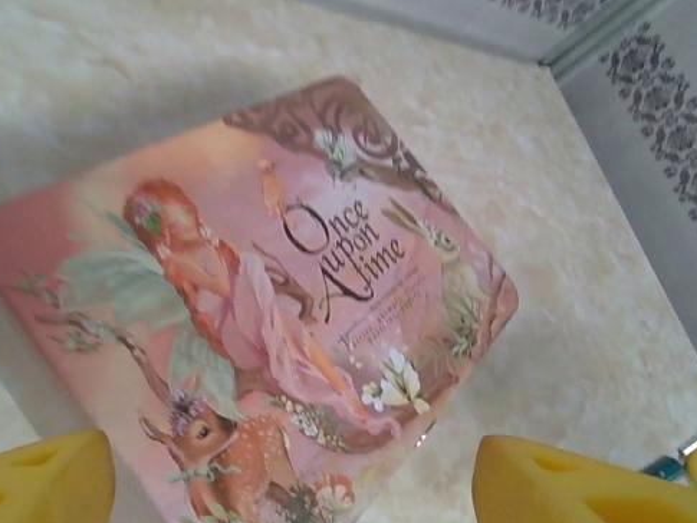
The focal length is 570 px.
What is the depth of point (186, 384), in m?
0.213
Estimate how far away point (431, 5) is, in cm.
63.0
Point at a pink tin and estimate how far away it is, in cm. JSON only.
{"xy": [256, 298], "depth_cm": 24.6}
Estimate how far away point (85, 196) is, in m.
0.226
